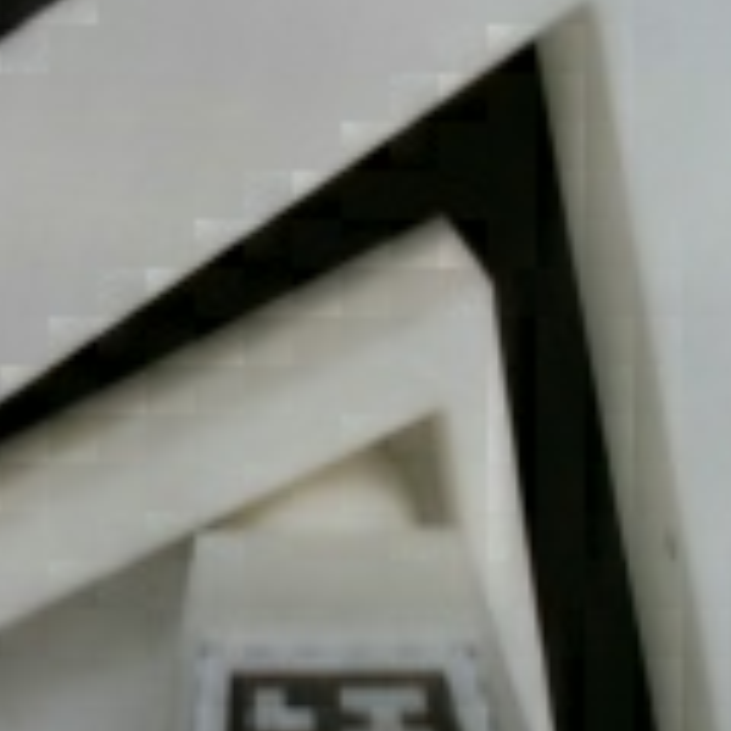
Could you figure out which of the spot at (x=563, y=624) and the spot at (x=258, y=374) is farther away? Tell me briefly.
The spot at (x=563, y=624), by depth.
Say the depth of the spot at (x=417, y=173). Roughly is fine. Tell me briefly.
5 in, roughly.
In this picture, how far from the camera is the spot at (x=667, y=277)? Roughly is fine. Tell me briefly.
About 4 in from the camera.
How far is the spot at (x=356, y=386) from me, looking through this camera? Roughly is fine. Tell me briefly.
4 in or so.
How far is the spot at (x=258, y=374) to the spot at (x=667, y=277)? Roughly is fine. Tell me briefly.
About 2 in, straight-line.
